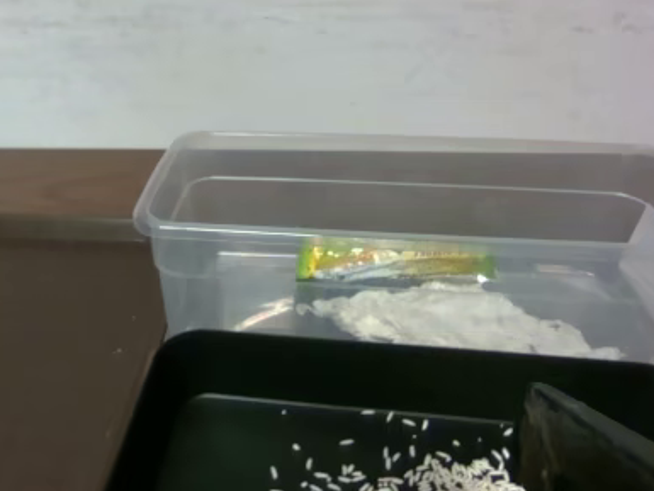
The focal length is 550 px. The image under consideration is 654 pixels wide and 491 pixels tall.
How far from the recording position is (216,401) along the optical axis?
0.996 feet

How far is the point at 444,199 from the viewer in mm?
401

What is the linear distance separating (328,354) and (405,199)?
0.146 metres

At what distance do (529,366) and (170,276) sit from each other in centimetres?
19.1

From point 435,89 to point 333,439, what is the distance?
1.342ft

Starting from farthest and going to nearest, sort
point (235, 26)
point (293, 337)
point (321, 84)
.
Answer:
point (321, 84) > point (235, 26) > point (293, 337)

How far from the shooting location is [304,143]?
0.379 meters

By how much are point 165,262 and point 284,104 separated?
13.57 inches

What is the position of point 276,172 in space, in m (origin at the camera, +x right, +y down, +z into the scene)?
(-0.037, -0.051, 0.386)

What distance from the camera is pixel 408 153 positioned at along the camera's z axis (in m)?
0.386

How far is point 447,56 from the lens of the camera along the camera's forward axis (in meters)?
0.569

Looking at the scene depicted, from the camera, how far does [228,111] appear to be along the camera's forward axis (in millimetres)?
586

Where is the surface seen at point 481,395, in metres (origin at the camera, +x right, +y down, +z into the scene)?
(0.079, 0.078, 0.306)

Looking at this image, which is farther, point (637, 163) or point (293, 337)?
point (637, 163)

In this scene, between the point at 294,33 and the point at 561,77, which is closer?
the point at 294,33

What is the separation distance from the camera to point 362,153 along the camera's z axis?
385 millimetres

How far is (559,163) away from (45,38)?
19.29 inches

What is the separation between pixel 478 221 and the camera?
410 millimetres

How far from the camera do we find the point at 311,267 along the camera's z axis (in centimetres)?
28.1

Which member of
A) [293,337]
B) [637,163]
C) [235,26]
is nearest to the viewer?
[293,337]

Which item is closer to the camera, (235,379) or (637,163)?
(235,379)

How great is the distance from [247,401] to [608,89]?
1.648ft

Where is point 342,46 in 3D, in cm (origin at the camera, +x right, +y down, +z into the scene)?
(1.4, -20.0, 55.7)
